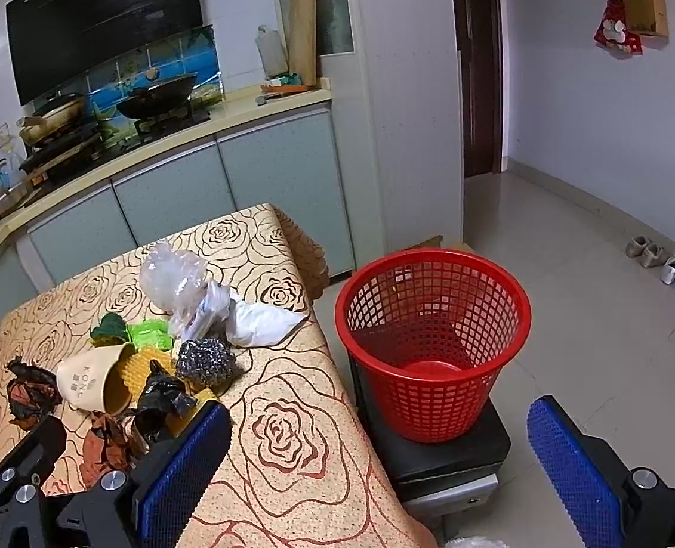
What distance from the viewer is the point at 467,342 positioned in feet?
1.578

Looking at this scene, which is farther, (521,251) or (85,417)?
(521,251)

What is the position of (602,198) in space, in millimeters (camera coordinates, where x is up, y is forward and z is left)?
(459, 1632, -1454)

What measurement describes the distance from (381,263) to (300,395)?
20.1 cm

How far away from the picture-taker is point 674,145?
3.536 feet

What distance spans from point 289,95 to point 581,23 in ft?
5.088

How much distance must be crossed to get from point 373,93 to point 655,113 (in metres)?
1.410

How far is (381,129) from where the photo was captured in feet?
3.126

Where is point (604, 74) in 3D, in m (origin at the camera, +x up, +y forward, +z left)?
(1.057, 1.287, -1.297)

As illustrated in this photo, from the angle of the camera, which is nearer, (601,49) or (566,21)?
(601,49)

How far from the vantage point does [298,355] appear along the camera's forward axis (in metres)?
0.341

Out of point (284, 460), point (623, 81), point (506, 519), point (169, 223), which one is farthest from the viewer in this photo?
point (623, 81)

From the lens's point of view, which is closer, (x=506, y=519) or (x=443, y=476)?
(x=443, y=476)

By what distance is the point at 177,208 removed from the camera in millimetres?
1100

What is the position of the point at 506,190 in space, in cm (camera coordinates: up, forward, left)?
(52.6, 203.1, -101.5)

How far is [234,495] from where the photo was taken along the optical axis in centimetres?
23.2

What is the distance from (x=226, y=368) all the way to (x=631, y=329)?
4.551 ft

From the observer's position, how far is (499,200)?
193.3 centimetres

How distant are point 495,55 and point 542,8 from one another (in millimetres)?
460

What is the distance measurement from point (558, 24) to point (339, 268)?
1.785m

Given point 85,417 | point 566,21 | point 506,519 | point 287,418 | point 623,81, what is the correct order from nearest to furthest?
point 287,418 < point 85,417 < point 506,519 < point 623,81 < point 566,21

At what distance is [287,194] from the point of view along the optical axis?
123.8cm

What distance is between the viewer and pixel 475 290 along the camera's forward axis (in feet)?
1.438
